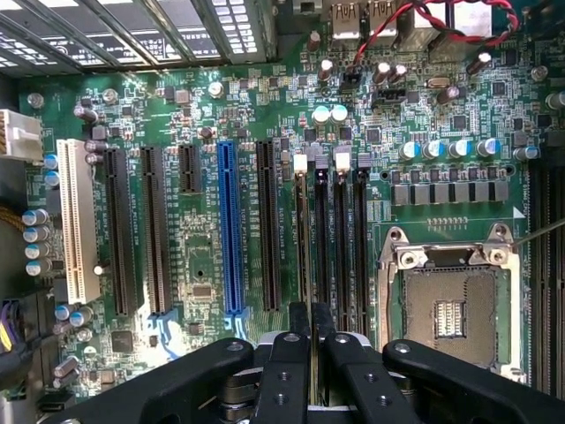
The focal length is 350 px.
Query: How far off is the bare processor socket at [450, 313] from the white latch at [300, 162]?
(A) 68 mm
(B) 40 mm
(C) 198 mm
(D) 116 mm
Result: D
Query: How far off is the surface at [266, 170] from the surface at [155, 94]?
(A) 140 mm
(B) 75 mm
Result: B
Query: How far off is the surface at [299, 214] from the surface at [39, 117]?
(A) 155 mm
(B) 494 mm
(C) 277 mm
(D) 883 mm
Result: A
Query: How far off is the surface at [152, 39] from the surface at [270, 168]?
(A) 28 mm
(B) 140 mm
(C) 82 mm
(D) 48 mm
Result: C
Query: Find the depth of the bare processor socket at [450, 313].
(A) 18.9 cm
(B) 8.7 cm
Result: A
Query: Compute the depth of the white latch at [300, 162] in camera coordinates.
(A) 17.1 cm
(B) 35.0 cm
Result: A
